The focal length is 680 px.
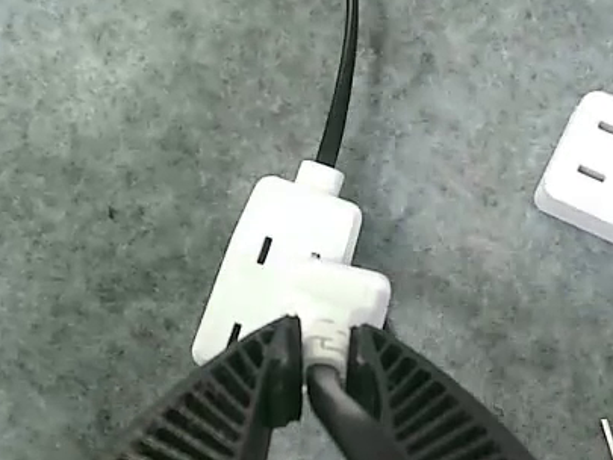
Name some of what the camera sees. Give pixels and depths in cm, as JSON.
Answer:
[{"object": "white plug", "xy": [341, 298], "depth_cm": 14.7}, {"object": "white outlet block", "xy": [271, 267], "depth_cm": 15.8}]

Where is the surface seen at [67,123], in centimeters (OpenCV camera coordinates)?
(-6.8, -3.1, 20.4)

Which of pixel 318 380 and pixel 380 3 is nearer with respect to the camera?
pixel 318 380

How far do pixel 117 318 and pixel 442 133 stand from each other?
10.1 centimetres

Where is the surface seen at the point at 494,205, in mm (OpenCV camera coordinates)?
(50, -7, 178)

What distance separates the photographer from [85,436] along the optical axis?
0.610ft

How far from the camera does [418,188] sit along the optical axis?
182mm

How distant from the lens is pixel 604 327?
0.167 meters

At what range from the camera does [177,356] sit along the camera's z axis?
7.30 inches

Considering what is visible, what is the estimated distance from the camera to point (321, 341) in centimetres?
13.7

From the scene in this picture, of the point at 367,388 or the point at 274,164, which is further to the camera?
the point at 274,164

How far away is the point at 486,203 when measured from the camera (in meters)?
0.179

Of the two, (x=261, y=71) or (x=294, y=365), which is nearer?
(x=294, y=365)

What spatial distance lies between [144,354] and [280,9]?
0.104 m

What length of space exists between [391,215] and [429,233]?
1.1 cm

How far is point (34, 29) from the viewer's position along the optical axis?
0.212m

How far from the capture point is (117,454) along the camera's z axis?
3.60 inches

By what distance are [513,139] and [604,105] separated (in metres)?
0.028
